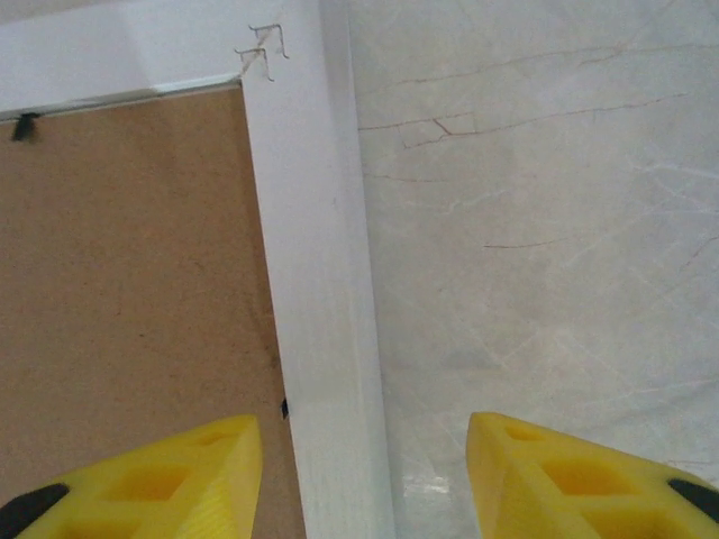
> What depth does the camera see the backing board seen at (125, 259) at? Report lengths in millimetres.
roughly 119 millimetres
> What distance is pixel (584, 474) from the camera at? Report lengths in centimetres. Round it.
roughly 7 centimetres
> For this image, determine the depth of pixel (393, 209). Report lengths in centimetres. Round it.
roughly 11 centimetres
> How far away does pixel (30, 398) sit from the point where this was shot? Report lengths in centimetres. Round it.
roughly 14 centimetres
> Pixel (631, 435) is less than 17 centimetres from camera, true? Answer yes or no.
yes
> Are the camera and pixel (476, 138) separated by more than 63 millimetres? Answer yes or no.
yes
